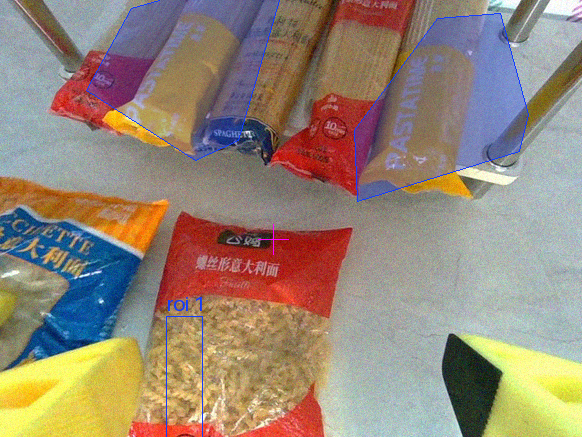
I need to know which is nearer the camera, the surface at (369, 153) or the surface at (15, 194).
The surface at (369, 153).
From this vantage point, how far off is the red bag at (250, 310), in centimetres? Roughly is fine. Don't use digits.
Thirty centimetres.
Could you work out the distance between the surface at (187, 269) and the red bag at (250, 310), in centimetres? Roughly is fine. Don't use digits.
Seven centimetres.
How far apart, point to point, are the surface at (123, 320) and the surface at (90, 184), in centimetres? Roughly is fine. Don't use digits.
Seventeen centimetres.
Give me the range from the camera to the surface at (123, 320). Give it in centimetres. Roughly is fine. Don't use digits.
Thirty-five centimetres.
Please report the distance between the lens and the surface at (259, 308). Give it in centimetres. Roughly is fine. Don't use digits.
Thirty centimetres.
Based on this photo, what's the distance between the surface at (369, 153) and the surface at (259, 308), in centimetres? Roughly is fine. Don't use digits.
Sixteen centimetres.
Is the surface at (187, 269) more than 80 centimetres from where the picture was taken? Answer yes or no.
No.
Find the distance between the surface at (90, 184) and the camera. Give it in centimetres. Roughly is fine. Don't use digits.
Forty-two centimetres.
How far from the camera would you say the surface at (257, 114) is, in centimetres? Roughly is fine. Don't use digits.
Thirty-two centimetres.
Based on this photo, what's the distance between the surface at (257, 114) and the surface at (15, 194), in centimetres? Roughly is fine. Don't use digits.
Twenty-six centimetres.
